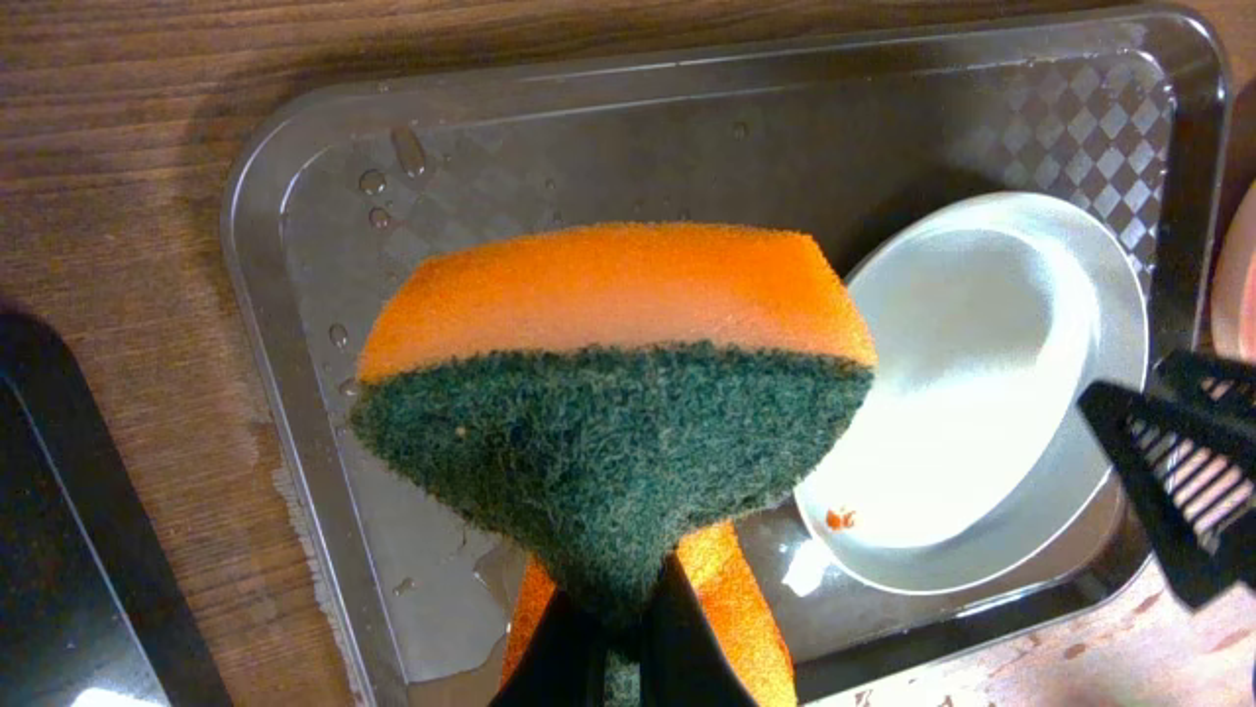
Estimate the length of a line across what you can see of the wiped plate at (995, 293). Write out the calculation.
True size ≈ 19.6 cm
Opposite edges: (929, 592), (1031, 194)
Apparent size = √((1031 - 929)² + (592 - 194)²) = 411 px
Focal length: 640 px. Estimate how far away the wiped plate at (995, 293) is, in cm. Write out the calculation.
Depth = focal length × true size / apparent size = 640 × 19.6 / 411 = 30.5 cm
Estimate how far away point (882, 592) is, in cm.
32.7
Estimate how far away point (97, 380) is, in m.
0.215
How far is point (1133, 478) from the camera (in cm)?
23.6
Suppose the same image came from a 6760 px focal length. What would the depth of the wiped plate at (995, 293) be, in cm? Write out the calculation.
Depth = focal length × true size / apparent size = 6760 × 19.6 / 411 = 322.4 cm
